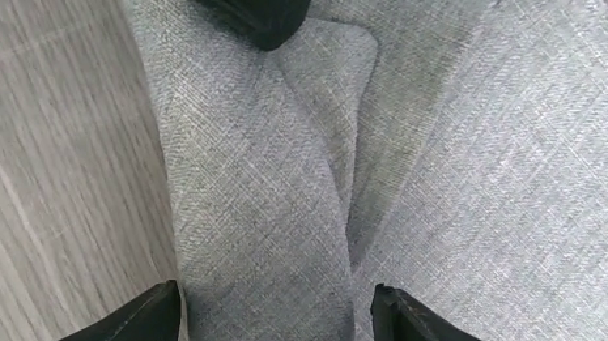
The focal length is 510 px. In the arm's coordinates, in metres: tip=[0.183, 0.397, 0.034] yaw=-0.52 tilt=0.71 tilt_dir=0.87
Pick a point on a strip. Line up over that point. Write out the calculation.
Strip: pixel (275, 306)
Where the gripper would land: (277, 301)
Error right in the picture ≈ -0.002 m
Error up in the picture ≈ 0.001 m
Picture right, in the arm's axes = (cos(yaw), sin(yaw)) = (cos(-0.52), sin(-0.52)) = (0.868, -0.497)
Picture up, in the arm's axes = (-sin(yaw), cos(yaw)) = (0.497, 0.868)
Move = error right * picture right + error up * picture up = -0.002 * (0.868, -0.497) + 0.001 * (0.497, 0.868) = (-0.001, 0.002) m
Goal = tip + move = (0.183, 0.397) + (-0.001, 0.002) = (0.182, 0.399) m
Length of the move = sqrt((-0.001)^2 + 0.002^2) = 0.002 m
Lined up already (within 0.02 m)? 0.002 < 0.02, so yes
